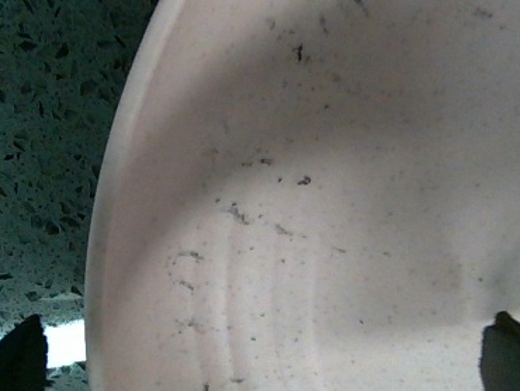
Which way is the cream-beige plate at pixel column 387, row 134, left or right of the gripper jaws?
Right.
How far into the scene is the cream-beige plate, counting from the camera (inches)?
4.0 inches.
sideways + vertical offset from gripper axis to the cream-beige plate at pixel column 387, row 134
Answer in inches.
0.9 inches right / 1.3 inches up.
